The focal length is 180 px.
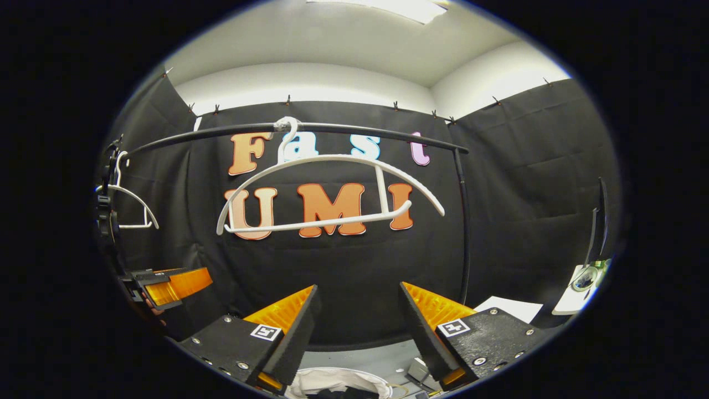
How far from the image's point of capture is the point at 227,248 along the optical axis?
808 mm

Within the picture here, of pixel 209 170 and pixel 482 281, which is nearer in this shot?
pixel 209 170

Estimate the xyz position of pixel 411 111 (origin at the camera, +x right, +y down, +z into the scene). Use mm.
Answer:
(479, -903, 1292)

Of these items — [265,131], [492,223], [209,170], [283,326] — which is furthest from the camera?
[492,223]

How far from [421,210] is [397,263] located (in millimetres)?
428

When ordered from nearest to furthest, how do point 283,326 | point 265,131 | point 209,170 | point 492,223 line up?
point 283,326 → point 265,131 → point 209,170 → point 492,223

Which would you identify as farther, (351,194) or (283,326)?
(351,194)

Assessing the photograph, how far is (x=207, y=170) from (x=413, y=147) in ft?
4.658

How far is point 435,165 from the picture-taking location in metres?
1.205

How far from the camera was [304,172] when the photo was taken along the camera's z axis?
0.968 meters

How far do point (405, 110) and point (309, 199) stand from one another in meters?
1.156

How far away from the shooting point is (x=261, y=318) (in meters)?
0.083

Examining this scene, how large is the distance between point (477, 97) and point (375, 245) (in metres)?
2.260

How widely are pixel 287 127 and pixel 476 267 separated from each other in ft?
4.978

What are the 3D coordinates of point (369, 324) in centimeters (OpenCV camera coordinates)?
(9.6, 95.4, 96.9)

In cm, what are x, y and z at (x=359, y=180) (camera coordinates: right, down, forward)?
(2.3, -15.5, 105.4)

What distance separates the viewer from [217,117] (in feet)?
2.844

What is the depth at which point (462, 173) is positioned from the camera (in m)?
0.395

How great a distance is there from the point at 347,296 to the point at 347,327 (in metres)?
0.298

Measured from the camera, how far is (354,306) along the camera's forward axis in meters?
0.960

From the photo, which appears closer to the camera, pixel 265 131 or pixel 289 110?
pixel 265 131

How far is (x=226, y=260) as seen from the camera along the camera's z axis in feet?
2.722

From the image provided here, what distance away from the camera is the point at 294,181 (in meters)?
0.944
